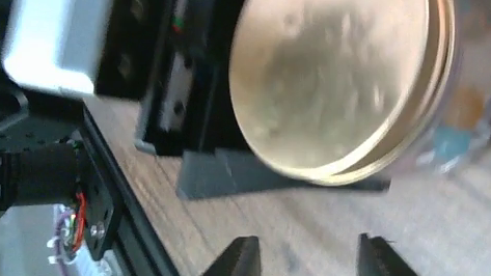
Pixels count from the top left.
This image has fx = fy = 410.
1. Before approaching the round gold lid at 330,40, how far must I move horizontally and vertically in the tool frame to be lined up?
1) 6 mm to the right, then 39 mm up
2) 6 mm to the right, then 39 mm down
1)
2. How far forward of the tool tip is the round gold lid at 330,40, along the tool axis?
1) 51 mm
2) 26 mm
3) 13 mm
1)
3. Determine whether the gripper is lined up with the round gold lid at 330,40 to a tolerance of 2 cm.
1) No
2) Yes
1)
